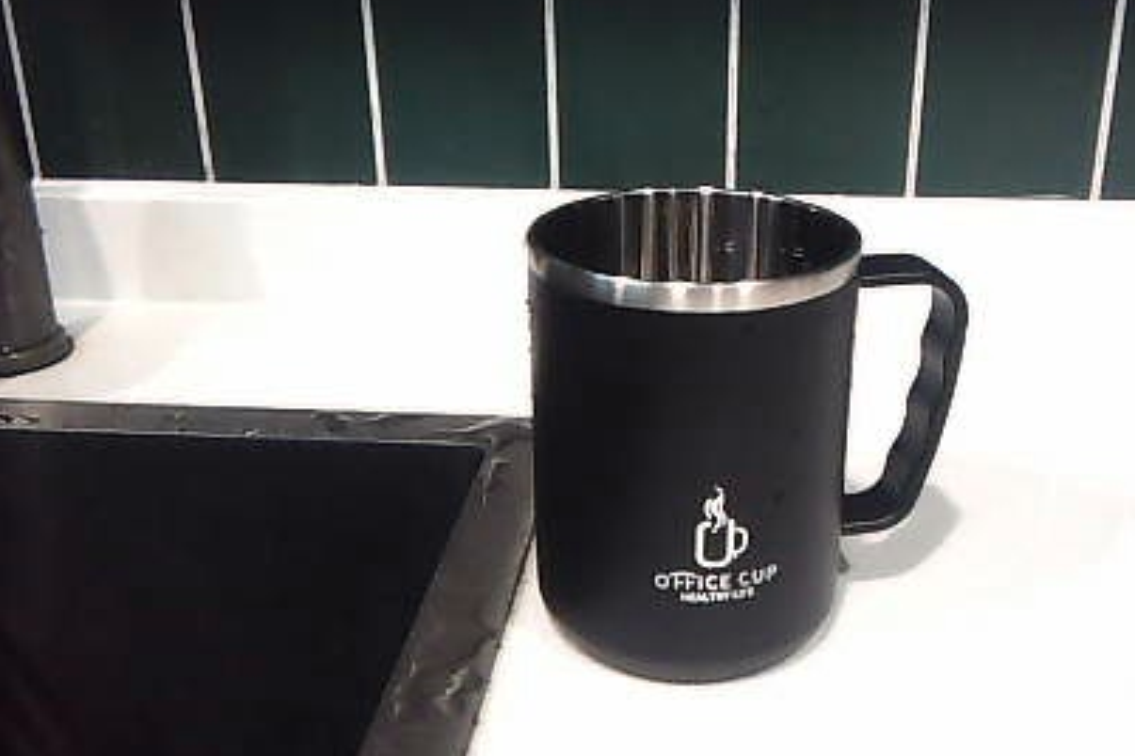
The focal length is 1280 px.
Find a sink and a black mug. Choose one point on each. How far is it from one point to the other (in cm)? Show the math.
Sink: at (117, 644), depth ~ 48.8 cm
Black mug: at (695, 438), depth ~ 29.9 cm
Offset in the image plane ~ 23.0 cm
Depth offset = 48.8 - 29.9 = 18.9 cm
Distance = sqrt(offset in the image plane**2 + depth offset**2) = sqrt(23.0**2 + 18.9**2) = 29.8 cm
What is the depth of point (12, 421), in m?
0.466
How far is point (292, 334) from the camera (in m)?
0.553
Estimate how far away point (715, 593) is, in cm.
31.5
